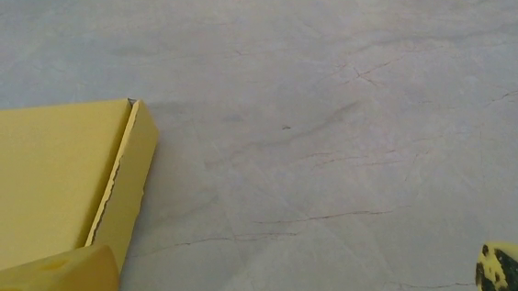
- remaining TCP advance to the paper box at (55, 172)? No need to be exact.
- about 72 mm
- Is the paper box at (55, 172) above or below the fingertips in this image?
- above
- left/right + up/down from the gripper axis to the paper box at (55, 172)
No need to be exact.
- 111 mm left; 20 mm down
